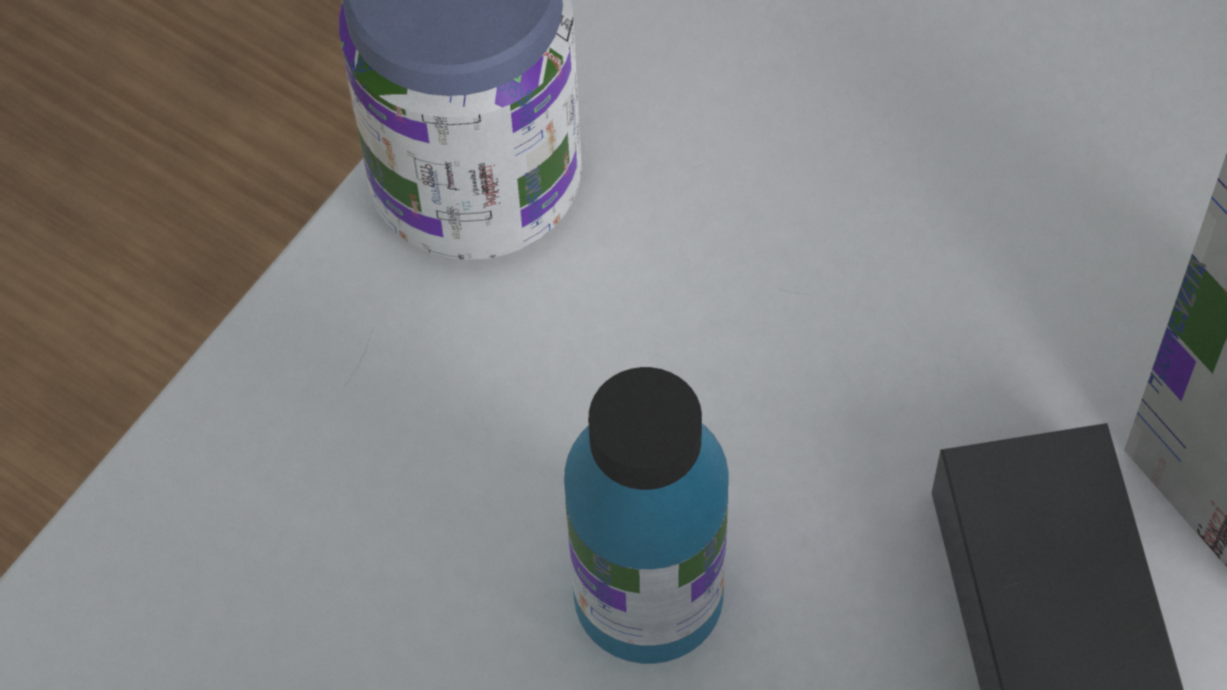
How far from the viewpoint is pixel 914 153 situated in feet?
2.85

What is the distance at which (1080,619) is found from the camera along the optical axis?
75.5 cm

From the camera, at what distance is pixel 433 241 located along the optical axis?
0.84 m

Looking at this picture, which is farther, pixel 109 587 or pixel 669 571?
pixel 109 587

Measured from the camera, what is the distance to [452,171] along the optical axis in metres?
0.80

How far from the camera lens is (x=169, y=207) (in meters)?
1.67

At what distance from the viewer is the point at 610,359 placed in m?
0.83

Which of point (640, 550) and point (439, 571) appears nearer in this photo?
point (640, 550)

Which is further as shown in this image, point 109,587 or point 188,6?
point 188,6

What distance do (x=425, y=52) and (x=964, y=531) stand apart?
0.21 metres

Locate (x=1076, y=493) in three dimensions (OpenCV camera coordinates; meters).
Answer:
(0.136, 0.044, 0.774)

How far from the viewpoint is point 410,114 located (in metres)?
0.78

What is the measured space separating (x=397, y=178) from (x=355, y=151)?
880 mm

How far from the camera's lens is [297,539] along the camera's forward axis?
80.7 cm

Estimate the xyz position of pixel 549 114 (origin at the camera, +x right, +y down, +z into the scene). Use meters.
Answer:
(-0.019, -0.070, 0.796)

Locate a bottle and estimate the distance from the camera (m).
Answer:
[647, 518], 0.705 m

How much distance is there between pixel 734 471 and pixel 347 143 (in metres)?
0.92

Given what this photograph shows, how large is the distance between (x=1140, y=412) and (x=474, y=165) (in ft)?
0.70
